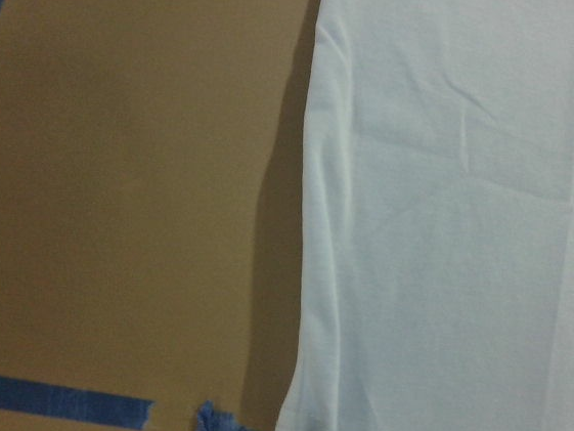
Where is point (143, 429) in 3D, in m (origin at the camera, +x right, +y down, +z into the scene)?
(-0.050, 0.075, 0.168)

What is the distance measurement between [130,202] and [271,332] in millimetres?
73

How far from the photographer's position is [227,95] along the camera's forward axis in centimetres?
19.6

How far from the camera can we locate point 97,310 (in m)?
0.172

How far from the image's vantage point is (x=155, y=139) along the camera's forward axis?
0.610 ft

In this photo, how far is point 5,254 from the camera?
0.168 metres

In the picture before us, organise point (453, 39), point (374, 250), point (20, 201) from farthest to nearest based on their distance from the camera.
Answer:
point (453, 39)
point (374, 250)
point (20, 201)

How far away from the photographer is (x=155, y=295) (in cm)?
17.7

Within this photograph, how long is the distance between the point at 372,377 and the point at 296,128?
0.106 m

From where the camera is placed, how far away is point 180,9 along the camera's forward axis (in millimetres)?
197

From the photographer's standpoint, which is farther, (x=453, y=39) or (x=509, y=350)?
(x=453, y=39)

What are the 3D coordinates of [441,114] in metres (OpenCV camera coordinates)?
(0.071, -0.046, 0.217)

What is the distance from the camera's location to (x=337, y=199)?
0.650 feet

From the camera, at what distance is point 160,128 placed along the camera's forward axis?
18.7cm

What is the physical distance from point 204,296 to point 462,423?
119 mm

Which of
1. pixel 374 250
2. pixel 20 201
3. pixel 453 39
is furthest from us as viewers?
pixel 453 39

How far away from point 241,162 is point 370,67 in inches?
2.93

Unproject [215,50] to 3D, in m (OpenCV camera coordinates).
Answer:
(-0.030, -0.068, 0.198)

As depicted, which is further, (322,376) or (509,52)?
(509,52)

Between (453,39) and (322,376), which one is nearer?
(322,376)

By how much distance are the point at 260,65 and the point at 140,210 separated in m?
0.078

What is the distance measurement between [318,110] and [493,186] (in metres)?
0.088

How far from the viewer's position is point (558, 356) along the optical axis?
210 millimetres
